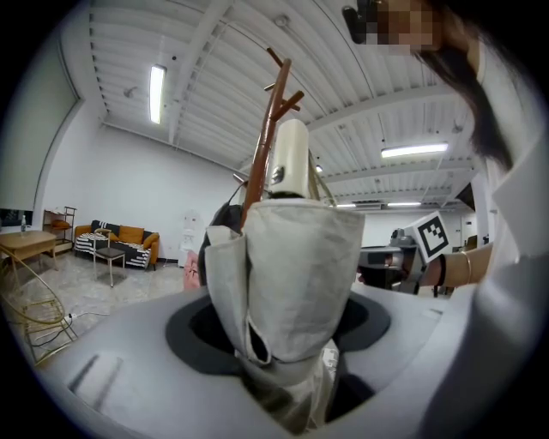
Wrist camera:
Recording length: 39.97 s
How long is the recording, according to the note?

39.97 seconds

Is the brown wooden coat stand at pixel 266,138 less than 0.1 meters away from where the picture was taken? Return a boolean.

false

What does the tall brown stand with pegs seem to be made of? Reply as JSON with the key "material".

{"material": "wood"}

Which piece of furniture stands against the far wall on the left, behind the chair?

A sofa with orange cushions stands against the wall behind the chair.

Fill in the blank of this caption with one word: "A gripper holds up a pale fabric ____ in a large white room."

Bag

